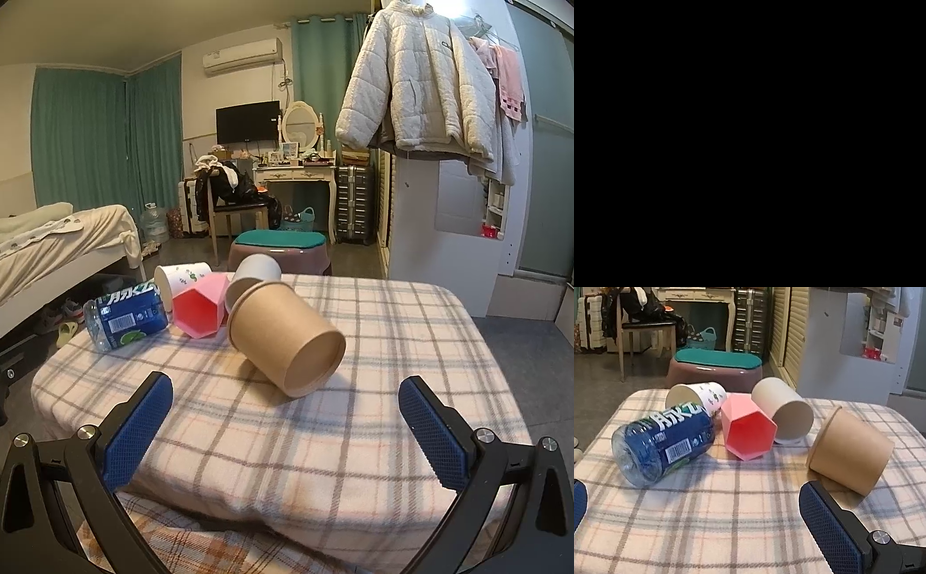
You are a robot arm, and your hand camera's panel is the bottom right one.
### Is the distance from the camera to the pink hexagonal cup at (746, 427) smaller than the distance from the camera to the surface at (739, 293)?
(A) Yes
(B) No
A

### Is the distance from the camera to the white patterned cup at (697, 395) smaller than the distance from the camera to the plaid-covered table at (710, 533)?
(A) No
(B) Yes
A

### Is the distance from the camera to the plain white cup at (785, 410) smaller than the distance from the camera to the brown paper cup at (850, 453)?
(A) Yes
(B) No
B

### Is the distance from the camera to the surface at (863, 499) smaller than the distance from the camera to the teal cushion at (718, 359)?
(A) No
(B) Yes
B

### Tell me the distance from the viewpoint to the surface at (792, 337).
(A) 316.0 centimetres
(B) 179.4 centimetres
B

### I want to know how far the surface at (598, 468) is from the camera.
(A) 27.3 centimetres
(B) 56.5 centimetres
A

